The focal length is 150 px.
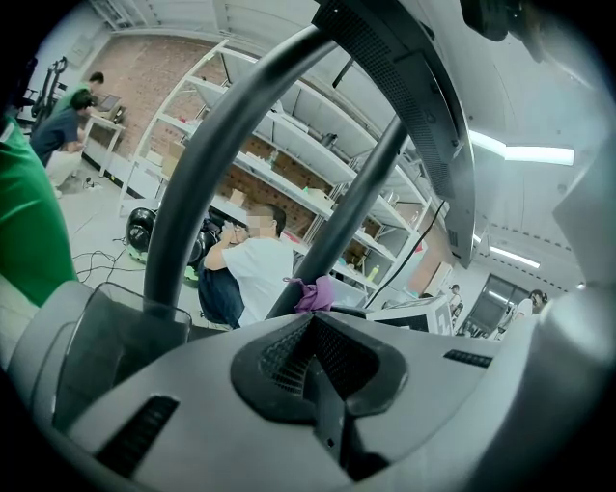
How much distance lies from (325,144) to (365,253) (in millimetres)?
1607

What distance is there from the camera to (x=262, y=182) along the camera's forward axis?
1594mm

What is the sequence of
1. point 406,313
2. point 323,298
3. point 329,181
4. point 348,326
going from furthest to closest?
point 329,181
point 323,298
point 406,313
point 348,326

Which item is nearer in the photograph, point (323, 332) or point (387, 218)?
point (323, 332)

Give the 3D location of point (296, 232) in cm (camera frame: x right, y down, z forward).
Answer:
(-14.5, -18.3, 189.2)

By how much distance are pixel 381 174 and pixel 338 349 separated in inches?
9.52

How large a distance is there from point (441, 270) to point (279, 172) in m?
4.383

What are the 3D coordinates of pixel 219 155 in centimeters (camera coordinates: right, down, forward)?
(-8.4, -8.5, 11.3)

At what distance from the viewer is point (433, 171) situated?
0.577ft

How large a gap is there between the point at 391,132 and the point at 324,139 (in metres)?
1.219

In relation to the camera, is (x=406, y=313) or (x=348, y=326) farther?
(x=406, y=313)

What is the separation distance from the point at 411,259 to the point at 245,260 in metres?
2.078

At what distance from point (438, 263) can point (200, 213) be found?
4.649 m

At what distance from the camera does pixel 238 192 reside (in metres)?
1.159

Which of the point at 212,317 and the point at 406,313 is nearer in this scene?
the point at 406,313

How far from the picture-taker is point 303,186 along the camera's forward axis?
5.689 ft

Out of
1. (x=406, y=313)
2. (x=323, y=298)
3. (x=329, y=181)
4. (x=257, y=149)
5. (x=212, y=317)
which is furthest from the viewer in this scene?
(x=329, y=181)

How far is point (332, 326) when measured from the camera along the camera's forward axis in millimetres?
86

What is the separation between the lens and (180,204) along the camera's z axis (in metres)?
0.111

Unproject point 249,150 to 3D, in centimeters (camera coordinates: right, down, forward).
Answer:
(-68.4, -110.4, 145.4)

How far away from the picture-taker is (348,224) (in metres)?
0.218

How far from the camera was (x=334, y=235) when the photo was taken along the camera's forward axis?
221 mm

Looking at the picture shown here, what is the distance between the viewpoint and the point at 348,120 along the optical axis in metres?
1.035
